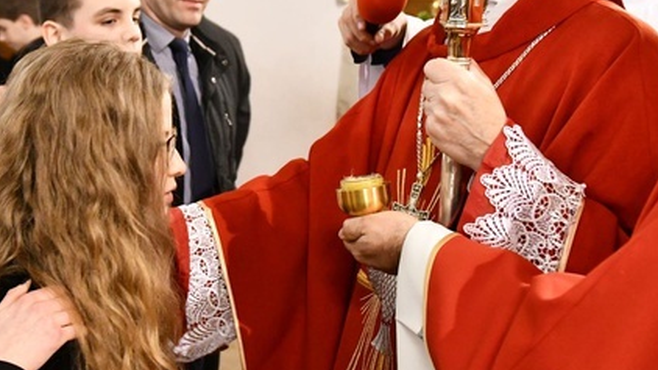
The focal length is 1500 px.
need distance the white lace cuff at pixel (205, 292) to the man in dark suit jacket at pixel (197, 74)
1.30 metres
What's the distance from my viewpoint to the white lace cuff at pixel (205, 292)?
1.75 metres
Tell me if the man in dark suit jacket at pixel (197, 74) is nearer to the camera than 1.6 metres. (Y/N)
N
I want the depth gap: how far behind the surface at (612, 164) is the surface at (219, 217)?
0.24 metres
